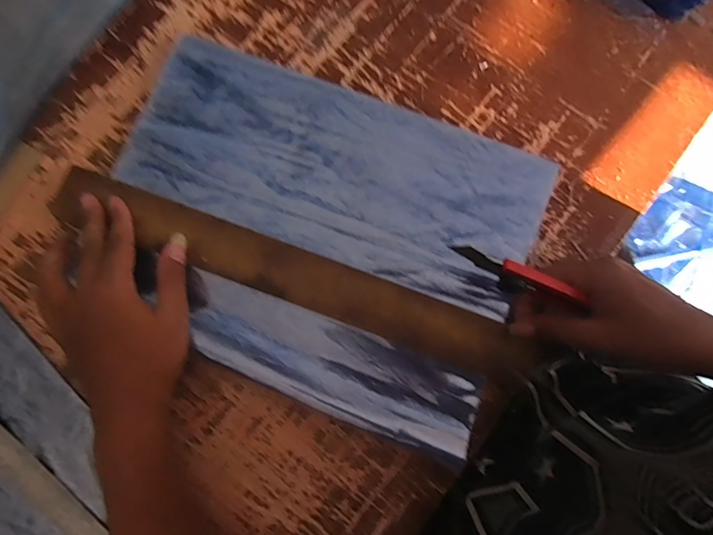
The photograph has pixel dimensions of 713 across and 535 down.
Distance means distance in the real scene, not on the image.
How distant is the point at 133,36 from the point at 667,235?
55.98 inches

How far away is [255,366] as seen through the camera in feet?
1.146

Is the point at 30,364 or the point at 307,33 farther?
the point at 307,33

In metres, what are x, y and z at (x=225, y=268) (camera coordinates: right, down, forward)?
(-0.113, 0.001, 0.364)

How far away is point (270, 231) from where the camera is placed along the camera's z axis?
0.374m

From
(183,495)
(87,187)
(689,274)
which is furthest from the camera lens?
(689,274)

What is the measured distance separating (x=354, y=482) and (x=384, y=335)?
0.126m

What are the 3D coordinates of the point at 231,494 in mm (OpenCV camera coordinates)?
(-105, 189, 356)

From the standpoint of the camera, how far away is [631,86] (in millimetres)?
414

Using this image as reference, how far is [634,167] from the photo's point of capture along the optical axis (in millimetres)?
403

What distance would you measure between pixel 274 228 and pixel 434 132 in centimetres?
17.0

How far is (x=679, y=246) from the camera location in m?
1.243

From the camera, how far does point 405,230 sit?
1.242 ft

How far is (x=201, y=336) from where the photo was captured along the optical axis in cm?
35.3

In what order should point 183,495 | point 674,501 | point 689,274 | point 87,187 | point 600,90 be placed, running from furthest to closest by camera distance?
1. point 689,274
2. point 600,90
3. point 87,187
4. point 183,495
5. point 674,501

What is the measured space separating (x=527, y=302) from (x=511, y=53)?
244mm

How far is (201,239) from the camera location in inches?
14.57

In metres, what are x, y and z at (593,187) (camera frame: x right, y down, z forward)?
(0.221, -0.074, 0.401)

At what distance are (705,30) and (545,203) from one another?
24.6 cm

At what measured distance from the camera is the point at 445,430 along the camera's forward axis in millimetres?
353

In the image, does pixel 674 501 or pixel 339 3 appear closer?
pixel 674 501

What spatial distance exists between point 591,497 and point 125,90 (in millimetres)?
498

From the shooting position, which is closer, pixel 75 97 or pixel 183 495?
pixel 183 495
